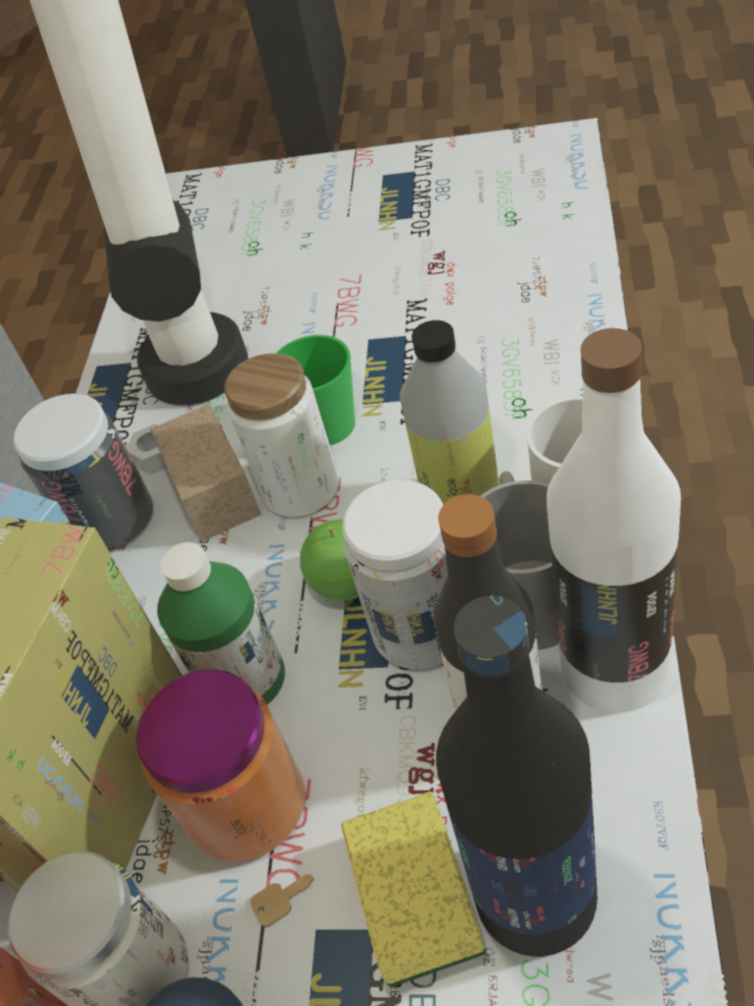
what depth is the surface at 348,965 at
Answer in cm. Answer: Depth: 65.8cm.
What is the depth value of the jar at 221,764? Answer in cm. Answer: That's 63.2cm.
When you look at this picture and think about how far things are from the camera, which would you say is nearer, the surface at 169,180 or the key at 277,900? Answer: The key at 277,900, I think.
Along the viewing direction, how far away is the bottle at 448,417? Answer in cm. Answer: Estimated at 76.1cm.
Range to the surface at 352,308? Answer in cm. Answer: I'd estimate 106.9cm.
Find the depth of the surface at 615,763. Answer in cm. Answer: The depth is 71.2cm.
I want to know how far the surface at 319,451 is from the camera. Answer in cm. Answer: Its depth is about 86.1cm.
